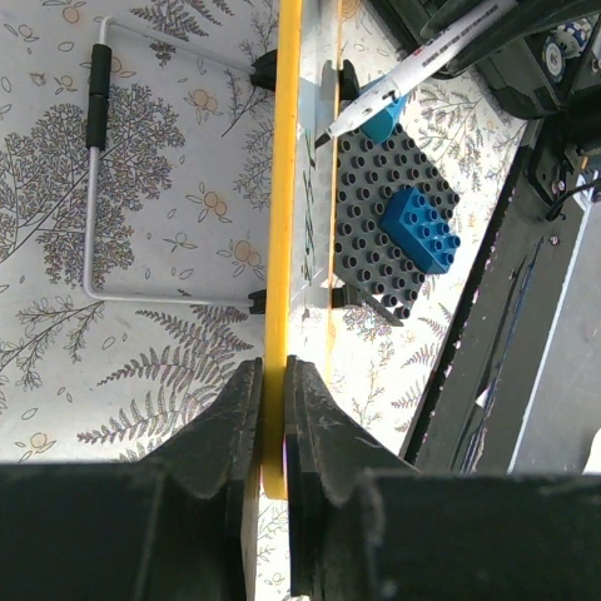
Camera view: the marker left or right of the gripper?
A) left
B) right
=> B
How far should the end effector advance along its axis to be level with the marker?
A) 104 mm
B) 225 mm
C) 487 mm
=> A
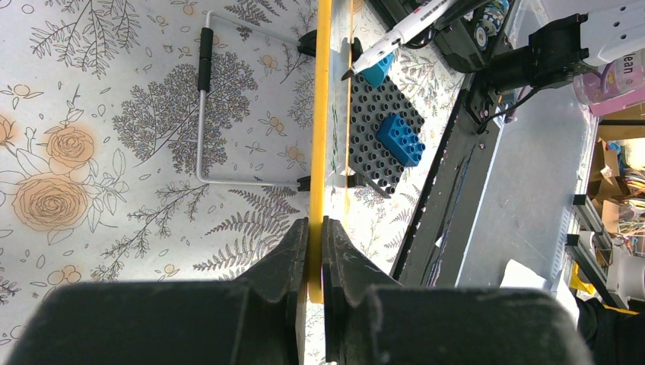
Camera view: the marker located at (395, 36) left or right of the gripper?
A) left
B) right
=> B
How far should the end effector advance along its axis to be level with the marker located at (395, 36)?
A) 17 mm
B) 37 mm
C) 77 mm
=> C
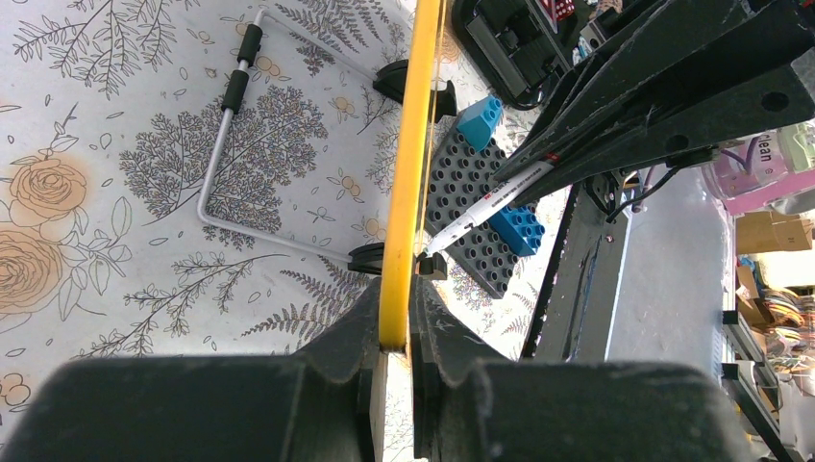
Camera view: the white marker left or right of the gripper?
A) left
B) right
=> B
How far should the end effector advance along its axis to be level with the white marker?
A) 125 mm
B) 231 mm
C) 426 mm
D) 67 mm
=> D
